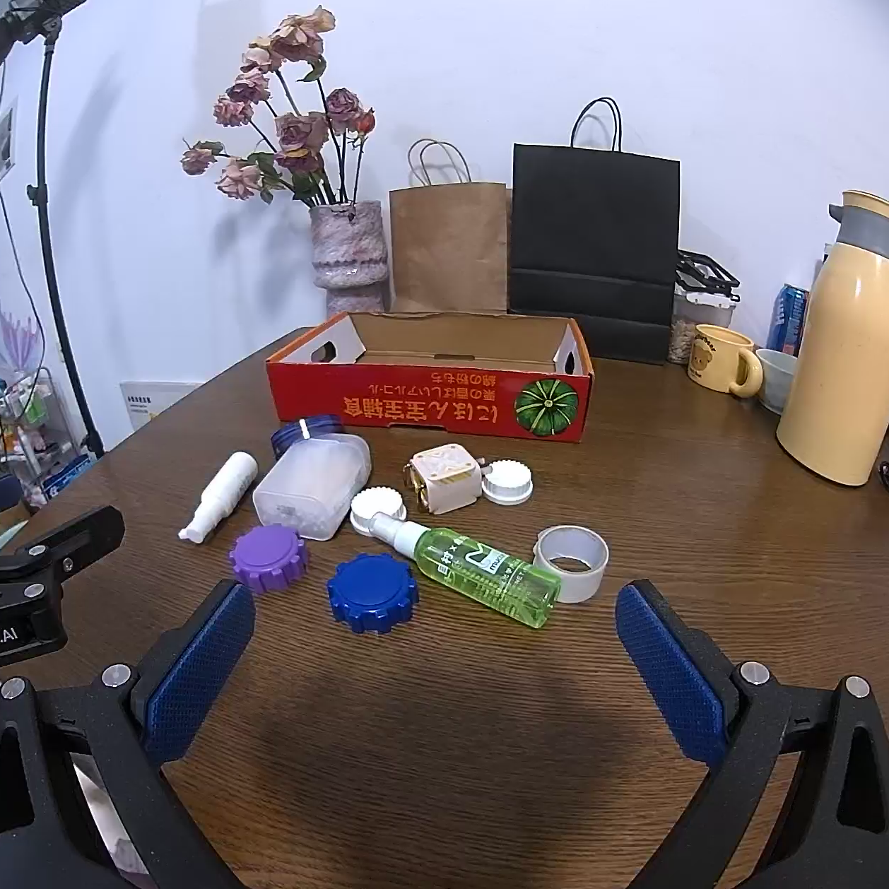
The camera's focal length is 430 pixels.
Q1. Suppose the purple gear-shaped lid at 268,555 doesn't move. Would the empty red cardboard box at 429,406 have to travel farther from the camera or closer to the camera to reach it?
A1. closer

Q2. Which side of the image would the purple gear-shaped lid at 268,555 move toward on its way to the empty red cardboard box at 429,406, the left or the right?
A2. right

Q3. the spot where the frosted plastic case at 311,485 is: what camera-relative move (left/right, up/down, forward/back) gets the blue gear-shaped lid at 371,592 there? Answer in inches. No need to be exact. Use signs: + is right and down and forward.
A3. [-2, -2, 2]

